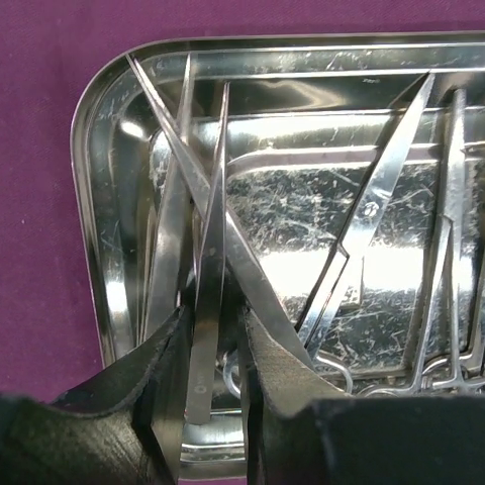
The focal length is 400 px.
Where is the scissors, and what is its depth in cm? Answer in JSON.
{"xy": [368, 209], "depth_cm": 14.2}
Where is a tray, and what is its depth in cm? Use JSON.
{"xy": [309, 111], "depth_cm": 13.2}
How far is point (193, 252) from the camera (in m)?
0.137
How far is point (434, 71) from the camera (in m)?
0.129
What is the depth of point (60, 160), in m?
0.133
